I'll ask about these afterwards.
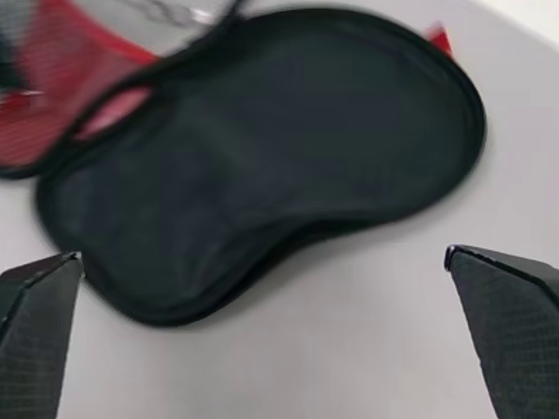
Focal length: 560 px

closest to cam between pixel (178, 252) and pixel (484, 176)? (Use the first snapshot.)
Pixel (178, 252)
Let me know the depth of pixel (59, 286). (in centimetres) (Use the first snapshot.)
8.6 centimeters
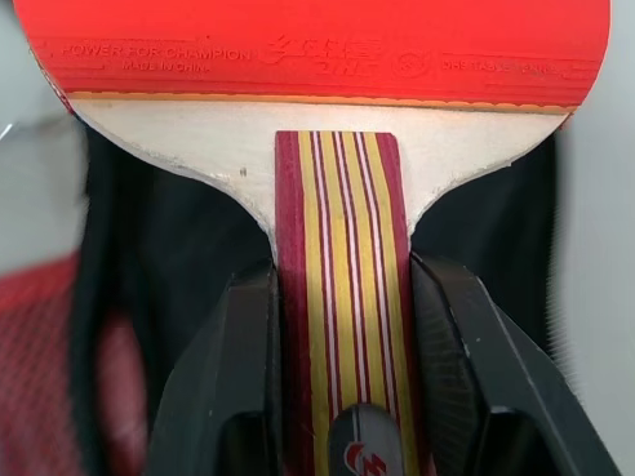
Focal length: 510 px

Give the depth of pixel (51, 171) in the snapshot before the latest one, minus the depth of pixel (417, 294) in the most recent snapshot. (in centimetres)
16.3 centimeters
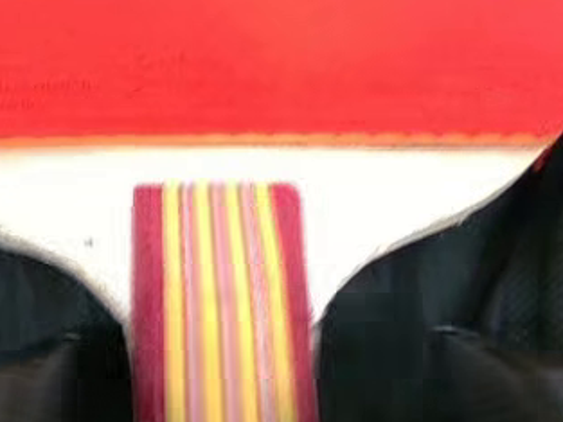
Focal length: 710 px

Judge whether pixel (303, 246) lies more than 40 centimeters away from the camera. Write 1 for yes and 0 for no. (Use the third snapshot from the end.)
0
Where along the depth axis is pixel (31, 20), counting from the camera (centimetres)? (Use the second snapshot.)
9.4 centimeters
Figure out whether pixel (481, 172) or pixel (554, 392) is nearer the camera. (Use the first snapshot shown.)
Pixel (554, 392)
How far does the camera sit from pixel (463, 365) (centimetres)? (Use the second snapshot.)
6.6 centimeters
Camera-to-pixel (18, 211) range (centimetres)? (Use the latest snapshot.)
10.5 centimeters
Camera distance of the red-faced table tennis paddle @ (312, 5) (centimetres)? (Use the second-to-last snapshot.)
10.6 centimeters
